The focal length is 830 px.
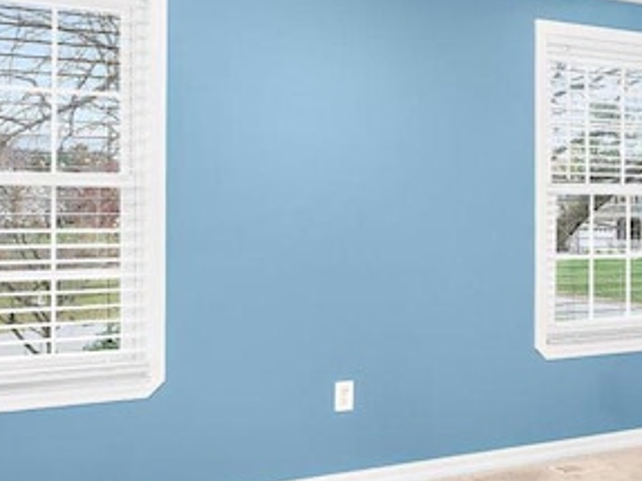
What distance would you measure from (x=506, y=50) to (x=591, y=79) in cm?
57

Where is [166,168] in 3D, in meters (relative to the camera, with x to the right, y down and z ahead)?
(-0.59, -0.28, 3.40)

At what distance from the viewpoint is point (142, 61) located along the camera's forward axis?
3.40 metres

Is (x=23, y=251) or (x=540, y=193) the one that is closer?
(x=23, y=251)

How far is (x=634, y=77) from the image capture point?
168 inches

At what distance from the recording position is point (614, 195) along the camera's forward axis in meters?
4.22

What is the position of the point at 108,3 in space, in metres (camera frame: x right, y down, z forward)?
(-0.81, -0.92, 3.37)

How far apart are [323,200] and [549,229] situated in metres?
1.18

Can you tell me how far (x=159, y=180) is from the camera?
133 inches

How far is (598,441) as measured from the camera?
4.07 m

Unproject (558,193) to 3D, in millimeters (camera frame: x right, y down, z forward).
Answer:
(1188, -236, 4047)

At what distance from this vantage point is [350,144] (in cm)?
365

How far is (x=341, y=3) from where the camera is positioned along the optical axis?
11.9 ft

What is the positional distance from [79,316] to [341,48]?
1.54m

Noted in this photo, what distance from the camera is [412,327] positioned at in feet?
12.4

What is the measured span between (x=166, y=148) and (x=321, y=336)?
1.01 meters

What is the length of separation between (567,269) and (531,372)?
57cm

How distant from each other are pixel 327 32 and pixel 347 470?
190 centimetres

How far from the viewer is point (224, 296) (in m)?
3.49
